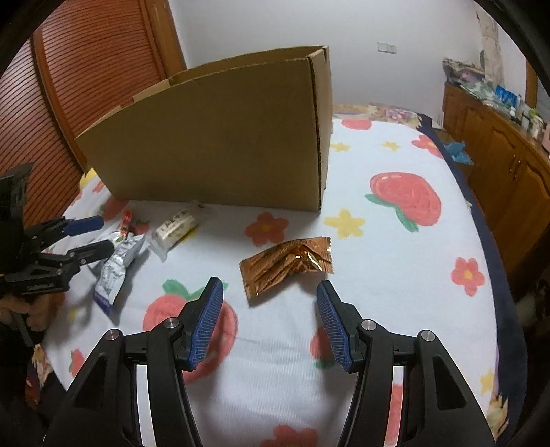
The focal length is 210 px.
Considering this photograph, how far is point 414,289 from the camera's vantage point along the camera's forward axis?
11.8cm

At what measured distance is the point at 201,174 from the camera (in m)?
0.176

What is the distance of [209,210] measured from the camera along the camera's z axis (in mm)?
204

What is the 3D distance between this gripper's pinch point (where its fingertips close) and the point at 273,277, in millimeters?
6

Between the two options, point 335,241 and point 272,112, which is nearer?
point 272,112

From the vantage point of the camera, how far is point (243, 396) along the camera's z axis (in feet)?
0.315

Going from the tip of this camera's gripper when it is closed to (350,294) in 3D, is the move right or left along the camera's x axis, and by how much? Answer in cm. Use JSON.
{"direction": "right", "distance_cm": 5.2}

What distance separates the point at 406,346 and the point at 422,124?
1.294 meters

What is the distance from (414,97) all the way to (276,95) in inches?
84.42

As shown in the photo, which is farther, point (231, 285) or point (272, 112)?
point (231, 285)

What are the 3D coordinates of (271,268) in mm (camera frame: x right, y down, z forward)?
(1, 26, 134)

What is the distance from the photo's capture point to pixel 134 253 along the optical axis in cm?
17.0

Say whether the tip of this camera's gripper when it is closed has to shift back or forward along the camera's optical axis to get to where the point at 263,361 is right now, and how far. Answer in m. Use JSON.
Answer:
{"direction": "back", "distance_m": 0.020}

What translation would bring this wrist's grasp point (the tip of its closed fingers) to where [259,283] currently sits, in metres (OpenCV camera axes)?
(-0.008, -0.001, 0.004)

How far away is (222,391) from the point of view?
99mm

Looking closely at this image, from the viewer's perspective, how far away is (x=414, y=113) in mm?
925

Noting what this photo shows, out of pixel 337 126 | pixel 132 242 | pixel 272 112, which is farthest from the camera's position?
pixel 337 126

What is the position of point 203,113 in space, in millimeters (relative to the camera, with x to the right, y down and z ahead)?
(-45, -78, 123)

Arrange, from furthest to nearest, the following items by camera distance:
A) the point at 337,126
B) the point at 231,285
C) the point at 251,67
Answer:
the point at 337,126 → the point at 231,285 → the point at 251,67

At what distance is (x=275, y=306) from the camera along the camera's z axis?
0.434 ft

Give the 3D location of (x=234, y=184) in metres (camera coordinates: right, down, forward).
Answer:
(-0.030, -0.037, 0.176)

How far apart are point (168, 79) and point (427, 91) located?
6.951 feet

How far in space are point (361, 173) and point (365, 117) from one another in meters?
1.003

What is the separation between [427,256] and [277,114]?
149 mm

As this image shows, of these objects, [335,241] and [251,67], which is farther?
[335,241]

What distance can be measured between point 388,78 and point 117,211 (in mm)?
2113

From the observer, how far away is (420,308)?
0.108 meters
